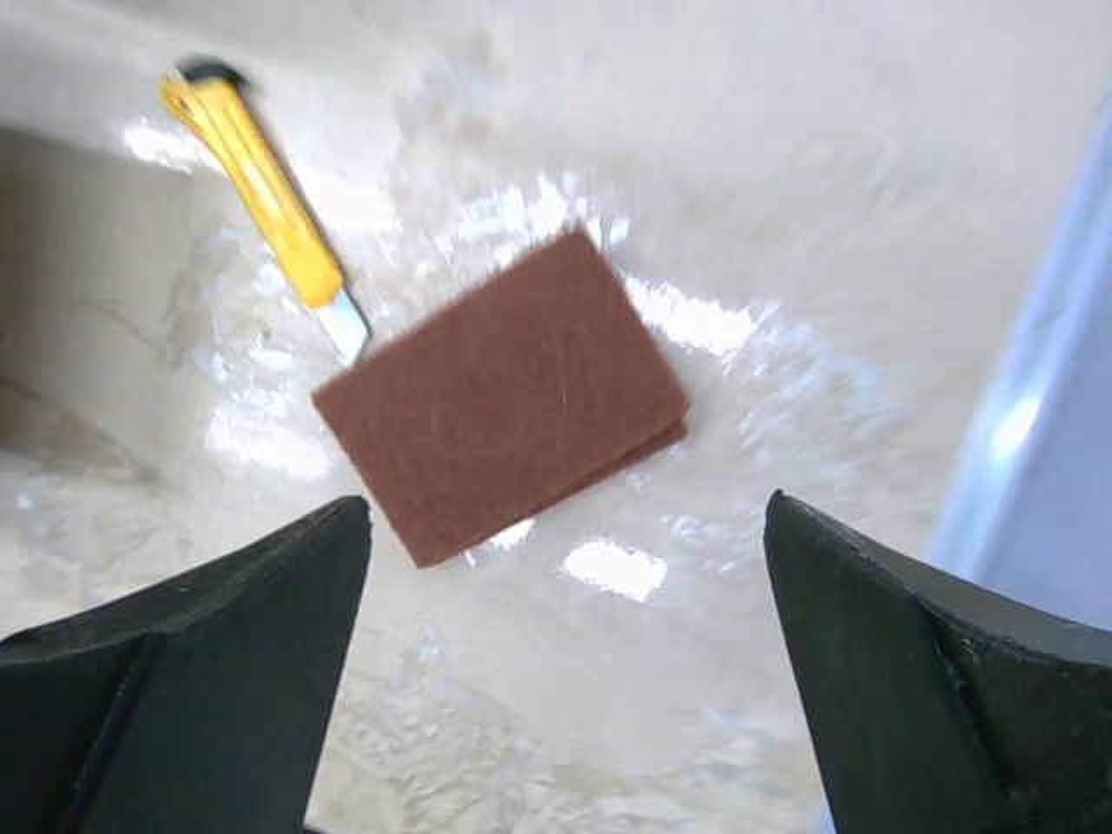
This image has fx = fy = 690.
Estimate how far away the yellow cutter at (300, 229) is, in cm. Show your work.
Actual size ≈ 15.5 cm
Edges: (183, 62), (367, 325)
Size in pixels = √((367 − 183)² + (325 − 62)²) = 321 px
Depth = focal length × actual size ÷ size in pixels = 690 × 15.5 ÷ 321 = 33.3 cm
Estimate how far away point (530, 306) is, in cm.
31.6
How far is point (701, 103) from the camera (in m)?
0.324
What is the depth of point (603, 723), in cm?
35.7
